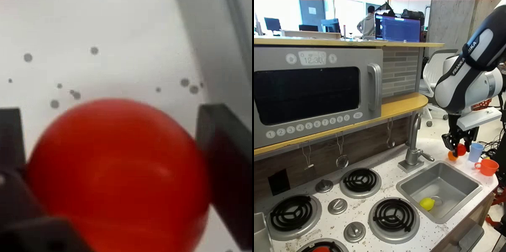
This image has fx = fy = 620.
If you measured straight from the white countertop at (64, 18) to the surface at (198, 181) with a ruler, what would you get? ~8.6 centimetres
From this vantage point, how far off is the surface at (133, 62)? ~21.5 centimetres
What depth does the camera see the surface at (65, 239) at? ~9.9 centimetres
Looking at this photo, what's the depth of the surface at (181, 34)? ~21.1 centimetres
